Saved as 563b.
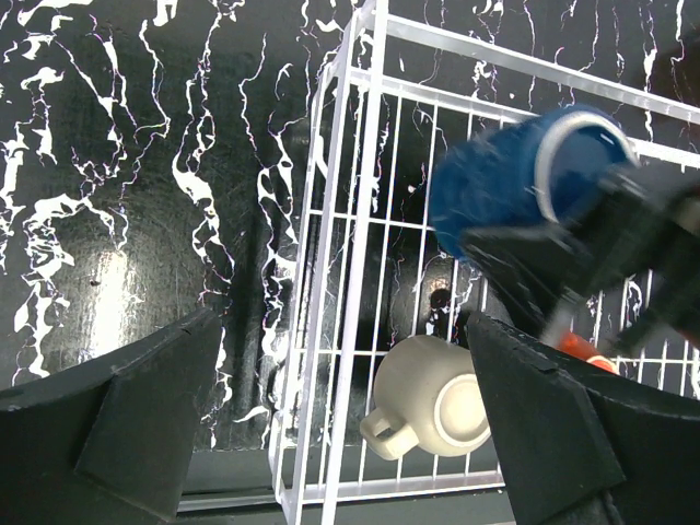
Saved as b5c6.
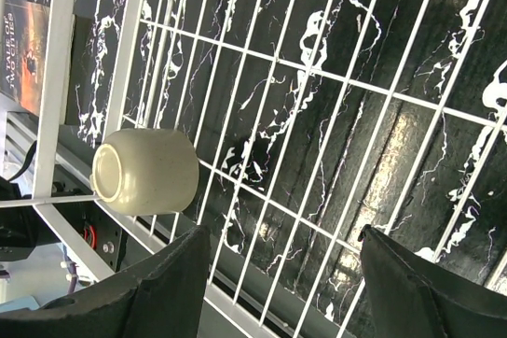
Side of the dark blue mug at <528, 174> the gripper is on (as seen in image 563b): left
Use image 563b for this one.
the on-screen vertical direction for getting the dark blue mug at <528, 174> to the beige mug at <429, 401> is down
